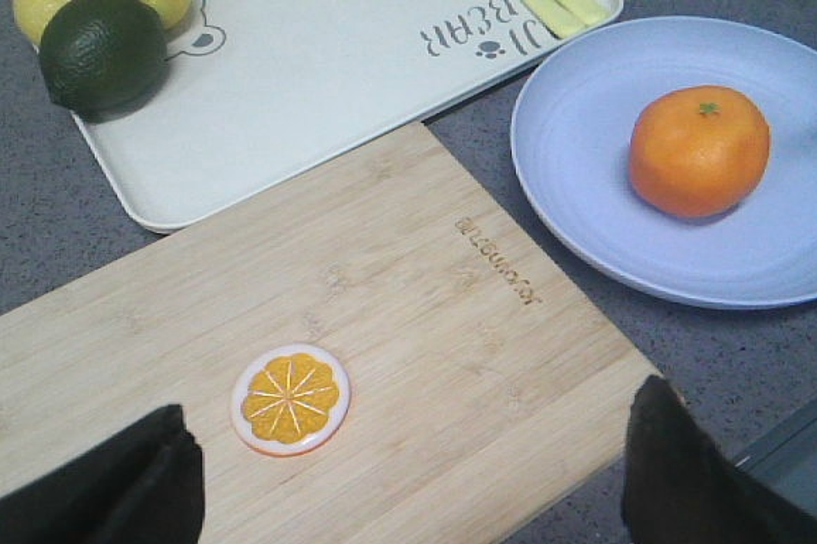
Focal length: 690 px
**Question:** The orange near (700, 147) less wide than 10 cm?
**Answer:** Yes.

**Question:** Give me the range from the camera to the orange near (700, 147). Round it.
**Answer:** Estimated at 15 in.

